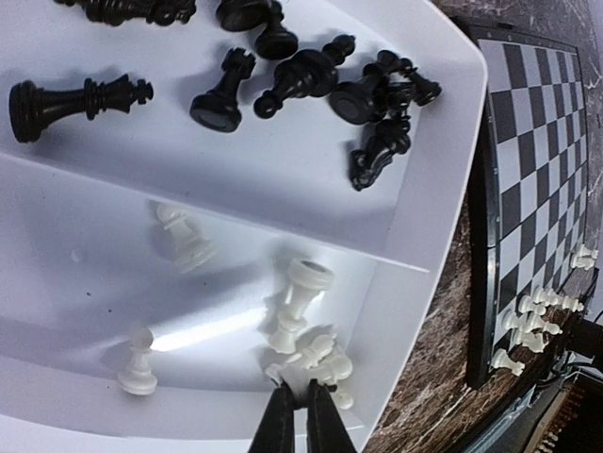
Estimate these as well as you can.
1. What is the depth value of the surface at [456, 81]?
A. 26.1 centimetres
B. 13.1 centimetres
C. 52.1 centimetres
B. 13.1 centimetres
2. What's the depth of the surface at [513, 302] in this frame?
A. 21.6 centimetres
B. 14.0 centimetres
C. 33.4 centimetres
A. 21.6 centimetres
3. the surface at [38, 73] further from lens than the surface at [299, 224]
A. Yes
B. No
B. No
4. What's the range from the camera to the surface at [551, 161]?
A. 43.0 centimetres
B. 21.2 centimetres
B. 21.2 centimetres
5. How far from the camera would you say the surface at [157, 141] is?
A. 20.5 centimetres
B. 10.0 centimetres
B. 10.0 centimetres
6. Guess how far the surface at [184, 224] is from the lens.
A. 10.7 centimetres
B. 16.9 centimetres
A. 10.7 centimetres
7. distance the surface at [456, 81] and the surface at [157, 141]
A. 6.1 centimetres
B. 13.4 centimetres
B. 13.4 centimetres
